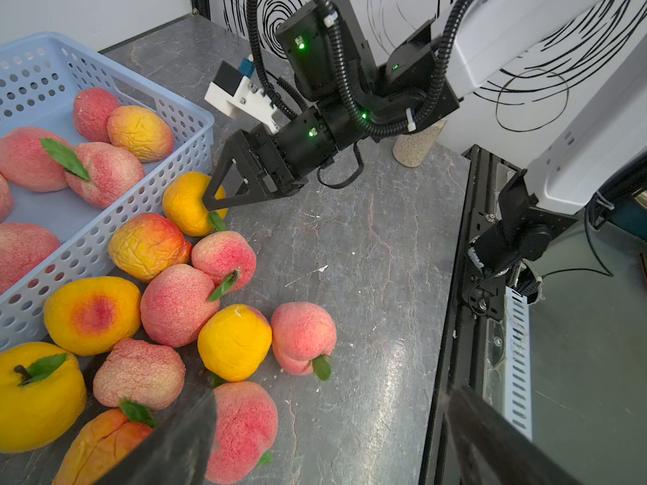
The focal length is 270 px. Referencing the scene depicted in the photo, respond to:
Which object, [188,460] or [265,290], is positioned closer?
[188,460]

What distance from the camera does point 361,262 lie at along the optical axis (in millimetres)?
403

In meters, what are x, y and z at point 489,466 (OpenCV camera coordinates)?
(0.045, 0.057, 0.072)

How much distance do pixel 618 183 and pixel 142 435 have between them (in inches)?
34.74

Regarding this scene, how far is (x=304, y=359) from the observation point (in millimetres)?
263

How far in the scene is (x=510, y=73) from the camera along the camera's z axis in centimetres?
52.4

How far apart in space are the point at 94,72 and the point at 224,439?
46.5 centimetres

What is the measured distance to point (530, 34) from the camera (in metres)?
0.207

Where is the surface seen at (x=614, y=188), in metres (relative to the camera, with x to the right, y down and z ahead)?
(0.626, -0.110, 0.566)

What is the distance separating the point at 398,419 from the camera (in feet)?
1.012

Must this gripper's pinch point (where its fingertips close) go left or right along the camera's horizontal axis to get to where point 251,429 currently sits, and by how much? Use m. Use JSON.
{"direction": "left", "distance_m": 0.060}

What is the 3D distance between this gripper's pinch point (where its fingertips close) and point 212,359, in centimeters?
18.5

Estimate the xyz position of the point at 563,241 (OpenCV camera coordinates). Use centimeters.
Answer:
(48.6, -0.3, 53.5)

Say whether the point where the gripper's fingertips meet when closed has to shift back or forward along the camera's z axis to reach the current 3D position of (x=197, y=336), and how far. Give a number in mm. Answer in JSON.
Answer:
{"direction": "forward", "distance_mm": 177}

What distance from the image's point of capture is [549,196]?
0.310 meters

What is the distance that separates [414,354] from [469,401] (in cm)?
29.4

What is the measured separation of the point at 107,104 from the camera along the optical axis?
14.55 inches

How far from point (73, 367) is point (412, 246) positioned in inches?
16.59

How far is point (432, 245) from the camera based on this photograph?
453 millimetres

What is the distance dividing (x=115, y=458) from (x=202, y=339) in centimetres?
9.2

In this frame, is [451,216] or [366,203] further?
[451,216]

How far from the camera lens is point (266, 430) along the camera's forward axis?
0.225 m

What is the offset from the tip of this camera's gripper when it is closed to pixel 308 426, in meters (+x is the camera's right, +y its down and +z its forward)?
(-0.019, 0.130, 0.191)

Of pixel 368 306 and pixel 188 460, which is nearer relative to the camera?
pixel 188 460

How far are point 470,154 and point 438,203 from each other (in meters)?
0.226

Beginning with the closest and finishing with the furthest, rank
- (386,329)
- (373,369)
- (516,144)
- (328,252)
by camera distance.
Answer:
(373,369) → (386,329) → (328,252) → (516,144)

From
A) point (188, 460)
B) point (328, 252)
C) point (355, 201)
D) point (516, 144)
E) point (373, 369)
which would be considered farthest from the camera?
point (516, 144)
